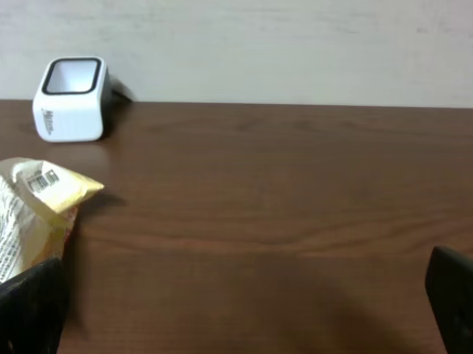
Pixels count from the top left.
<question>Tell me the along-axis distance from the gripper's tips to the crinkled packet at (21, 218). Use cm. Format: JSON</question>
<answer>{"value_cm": 13.8}</answer>
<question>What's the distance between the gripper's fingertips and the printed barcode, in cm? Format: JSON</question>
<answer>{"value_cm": 28.5}</answer>
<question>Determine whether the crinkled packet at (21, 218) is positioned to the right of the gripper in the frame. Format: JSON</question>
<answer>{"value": false}</answer>
